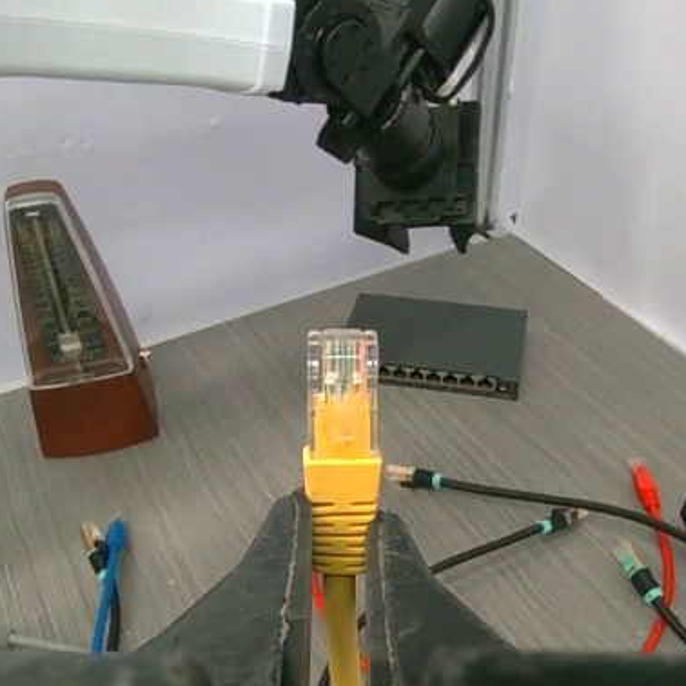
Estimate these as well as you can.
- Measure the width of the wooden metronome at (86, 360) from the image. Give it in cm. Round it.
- approx. 7 centimetres
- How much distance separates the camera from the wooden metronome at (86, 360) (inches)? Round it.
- approx. 23 inches
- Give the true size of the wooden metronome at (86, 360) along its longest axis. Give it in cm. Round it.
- approx. 20 centimetres
